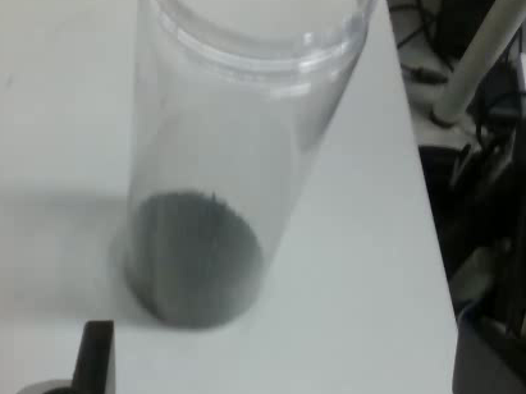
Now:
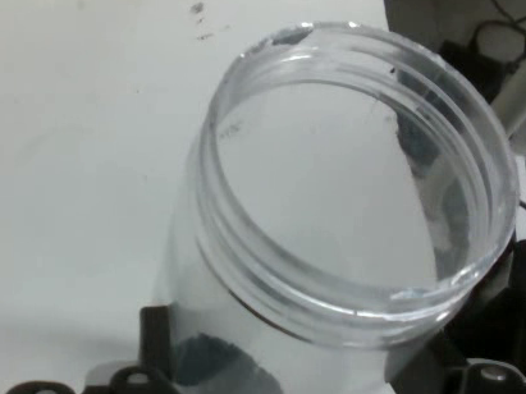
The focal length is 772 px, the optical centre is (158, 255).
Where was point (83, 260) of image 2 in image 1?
[109, 118]
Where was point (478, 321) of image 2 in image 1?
[486, 199]
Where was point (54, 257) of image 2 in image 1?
[85, 117]
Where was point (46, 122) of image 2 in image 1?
[70, 9]
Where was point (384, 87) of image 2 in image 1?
out of view
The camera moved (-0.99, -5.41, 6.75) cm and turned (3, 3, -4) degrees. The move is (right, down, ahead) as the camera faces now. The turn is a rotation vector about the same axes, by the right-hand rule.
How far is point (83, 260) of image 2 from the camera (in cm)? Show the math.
In image 1: (109, 118)
Lens distortion: small
Without the rotation = (109, 118) rotated by (-3, -3, 4) degrees = (77, 154)
Shift in y = 154 - 260 = -106 px
Pixels from centre = 154 - 255 = -101 px
Depth = (focal length * move down - pixels from centre * move ahead) / shift = (772 * (-5.41) - (-101) * 6.75) / (-106) = (-4176.52 - (-681.75)) / (-106) = -3494.77 / (-106) = 33.0 cm
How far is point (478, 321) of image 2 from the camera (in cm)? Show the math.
In image 1: (486, 199)
Lens distortion: small
Without the rotation = (486, 199) rotated by (-3, -3, 4) degrees = (440, 261)
Shift in y = 261 - 321 = -60 px
Pixels from centre = 261 - 255 = 6 px
Depth = (focal length * move down - pixels from centre * move ahead) / shift = (772 * (-5.41) - 6 * 6.75) / (-60) = (-4176.52 - 40.5) / (-60) = -4217.02 / (-60) = 70.3 cm
